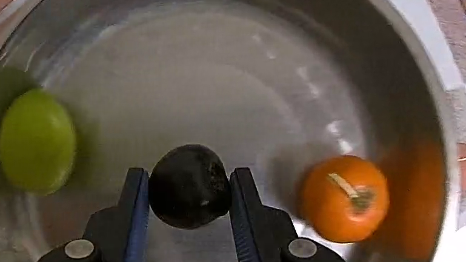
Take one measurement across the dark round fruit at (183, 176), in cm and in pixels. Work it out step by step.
Actual size: about 2.7 cm
Edges: (172, 149), (203, 226)
Size in the image = sqrt((203 - 172)^2 + (226 - 149)^2) = 83 px
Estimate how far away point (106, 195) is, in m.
0.179
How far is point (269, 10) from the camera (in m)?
0.181
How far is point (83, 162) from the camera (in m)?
0.185
